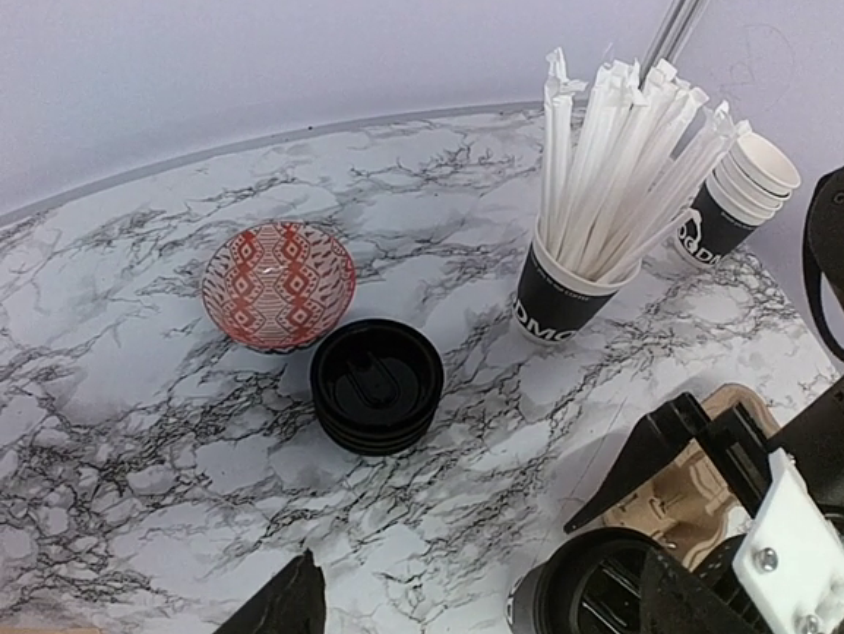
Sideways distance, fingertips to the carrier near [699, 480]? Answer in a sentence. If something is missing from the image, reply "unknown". Lining my fingers up with the carrier near [699, 480] takes a sideways move of 17.5 cm right.
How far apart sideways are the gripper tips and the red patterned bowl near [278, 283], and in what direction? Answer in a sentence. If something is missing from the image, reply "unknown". Seen from the wrist camera, the red patterned bowl near [278, 283] is offset from the fingertips by 17.0 cm left.
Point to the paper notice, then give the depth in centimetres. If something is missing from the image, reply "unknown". unknown
